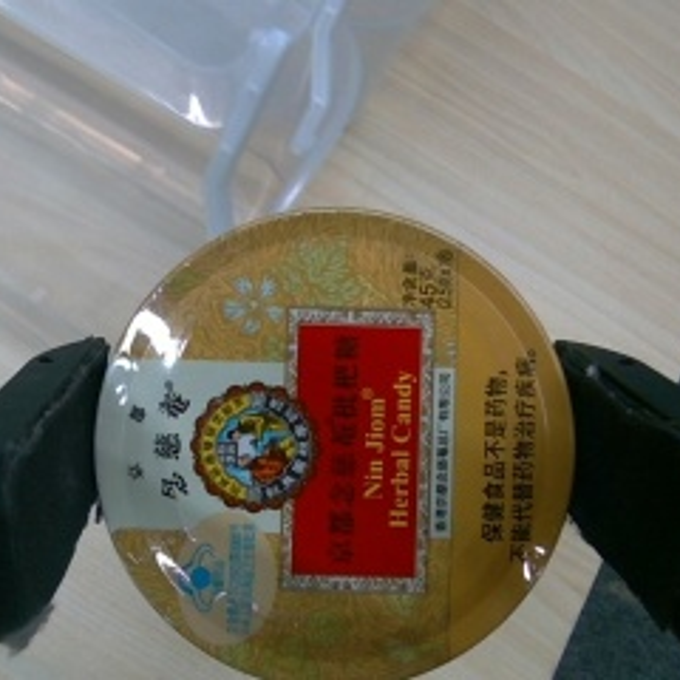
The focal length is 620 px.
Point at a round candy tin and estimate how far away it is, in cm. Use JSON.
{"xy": [335, 454], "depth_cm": 7.5}
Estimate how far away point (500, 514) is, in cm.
7.6
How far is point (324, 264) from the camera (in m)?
0.077
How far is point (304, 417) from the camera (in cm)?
7.6
